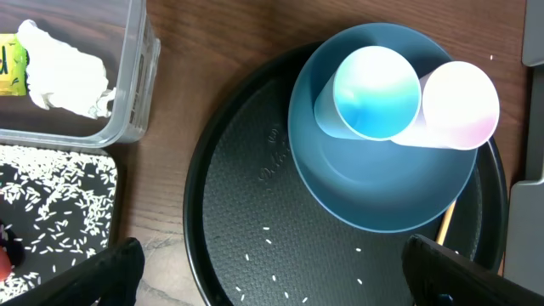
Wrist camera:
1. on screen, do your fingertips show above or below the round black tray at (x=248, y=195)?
In the picture, the fingertips are below the round black tray at (x=248, y=195).
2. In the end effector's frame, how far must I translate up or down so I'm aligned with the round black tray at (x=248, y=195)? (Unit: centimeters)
It's 9.1 centimeters down.
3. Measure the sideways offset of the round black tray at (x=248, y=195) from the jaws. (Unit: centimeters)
2.5 centimeters left, approximately.
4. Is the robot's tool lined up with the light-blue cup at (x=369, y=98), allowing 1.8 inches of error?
No.
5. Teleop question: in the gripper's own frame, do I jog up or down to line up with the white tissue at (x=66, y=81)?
It's up in the gripper's frame.
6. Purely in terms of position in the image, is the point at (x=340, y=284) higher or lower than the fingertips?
In the image, the point at (x=340, y=284) appears lower than the fingertips.
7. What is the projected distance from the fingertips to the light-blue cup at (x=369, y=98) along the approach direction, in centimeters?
19.3 centimeters in the pointing direction.
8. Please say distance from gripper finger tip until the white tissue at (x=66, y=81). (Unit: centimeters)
Looks like 24.4 centimeters.
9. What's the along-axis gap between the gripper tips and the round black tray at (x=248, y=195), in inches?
Something like 6.5 inches.
